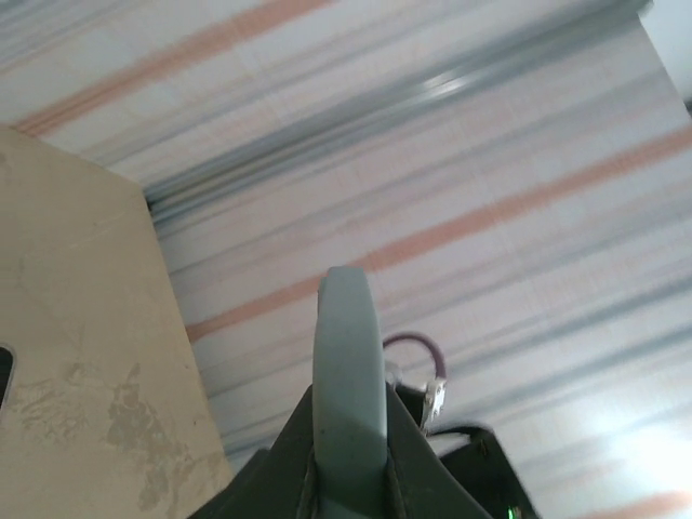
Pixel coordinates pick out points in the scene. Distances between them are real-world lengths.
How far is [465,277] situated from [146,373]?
20.59 inches

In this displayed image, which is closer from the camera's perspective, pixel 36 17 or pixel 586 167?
pixel 36 17

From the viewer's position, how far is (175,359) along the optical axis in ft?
2.132

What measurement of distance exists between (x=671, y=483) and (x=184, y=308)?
2.848 ft

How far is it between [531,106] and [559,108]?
0.049m

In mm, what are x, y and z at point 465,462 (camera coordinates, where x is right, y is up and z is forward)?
(82, -136, 276)

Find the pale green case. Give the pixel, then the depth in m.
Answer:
(348, 367), 0.072 m

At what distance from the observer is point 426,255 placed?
0.746 metres

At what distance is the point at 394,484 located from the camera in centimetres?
6.2

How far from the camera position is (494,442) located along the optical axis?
282mm

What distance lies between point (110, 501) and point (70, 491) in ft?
0.173

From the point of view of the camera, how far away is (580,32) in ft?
2.417

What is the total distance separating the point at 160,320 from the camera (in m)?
0.650

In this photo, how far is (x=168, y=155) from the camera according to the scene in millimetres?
692

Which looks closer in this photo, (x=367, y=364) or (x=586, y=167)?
(x=367, y=364)

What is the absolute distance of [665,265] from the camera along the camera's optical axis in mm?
698

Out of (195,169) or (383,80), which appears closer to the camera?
(383,80)

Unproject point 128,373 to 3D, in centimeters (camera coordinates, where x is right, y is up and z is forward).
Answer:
(-27.1, -14.8, 53.0)
